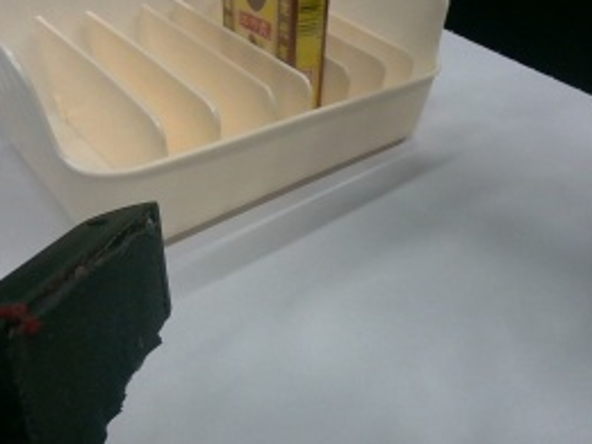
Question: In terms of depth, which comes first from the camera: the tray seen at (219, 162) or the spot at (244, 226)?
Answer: the tray seen at (219, 162)

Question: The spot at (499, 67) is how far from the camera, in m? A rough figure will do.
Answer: about 0.44 m

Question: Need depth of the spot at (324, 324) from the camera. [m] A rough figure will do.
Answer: about 0.21 m

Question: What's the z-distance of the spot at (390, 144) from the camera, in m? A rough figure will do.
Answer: about 0.32 m

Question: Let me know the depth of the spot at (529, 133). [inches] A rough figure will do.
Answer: about 14 in

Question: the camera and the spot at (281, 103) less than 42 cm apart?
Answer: yes

